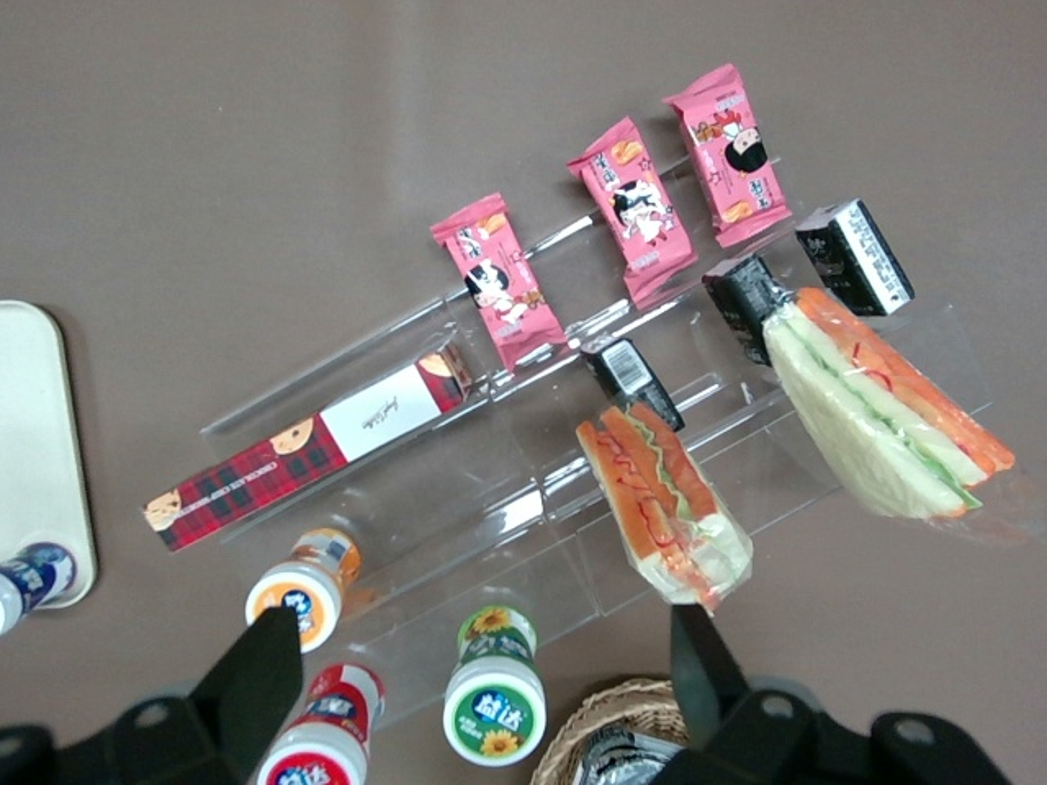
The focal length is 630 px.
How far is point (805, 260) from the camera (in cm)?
49.1
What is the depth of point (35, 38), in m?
0.497
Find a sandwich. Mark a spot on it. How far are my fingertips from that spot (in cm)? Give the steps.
Where the fingertips would meet: pixel (491, 609), depth: about 15.5 cm
Sandwich: pixel (684, 543), depth: about 30.3 cm
Forward = object depth - fingertip depth = 30.3 - 15.5 = 14.8 cm
Right of the fingertips: about 8.4 cm
Down from the fingertips: about 1.9 cm
Straight-line distance = sqrt(forward^2 + right^2 + down^2) = sqrt(14.8^2 + 8.4^2 + 1.9^2) = 17.1 cm
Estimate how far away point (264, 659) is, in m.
0.119
